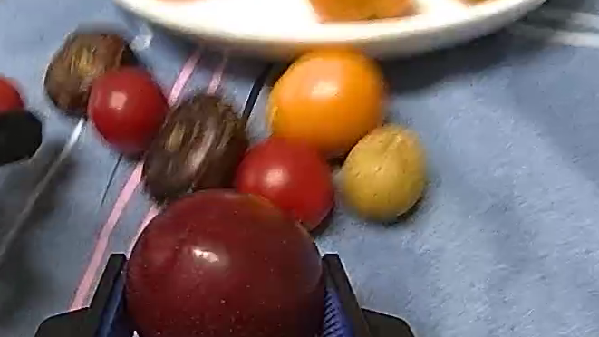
The photo shows the yellowish fruit seen at (382, 171), relative to the dark red plum, on the right.
toward the dark red plum, the camera-relative depth direction for the yellowish fruit seen at (382, 171): closer
The vertical direction in the picture that takes the dark red plum to the yellowish fruit seen at (382, 171) is up.
